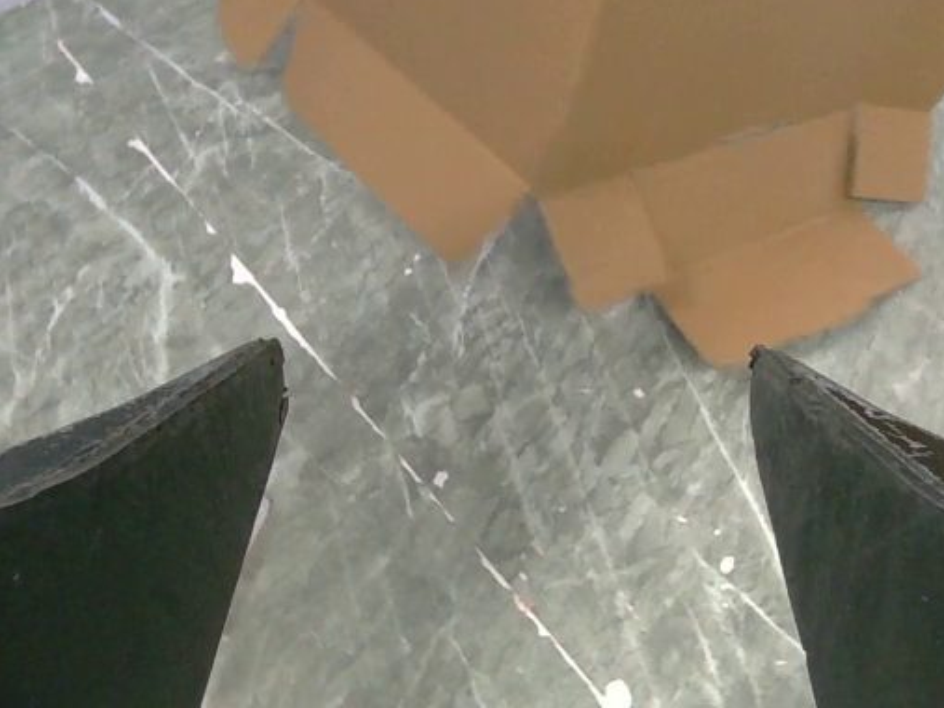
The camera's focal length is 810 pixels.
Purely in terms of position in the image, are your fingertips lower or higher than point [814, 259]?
Lower.
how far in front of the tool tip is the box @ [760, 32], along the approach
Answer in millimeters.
About 247 millimeters.
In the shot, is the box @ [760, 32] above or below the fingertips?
Above.
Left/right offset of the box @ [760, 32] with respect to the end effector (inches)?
Right by 4.1 inches.
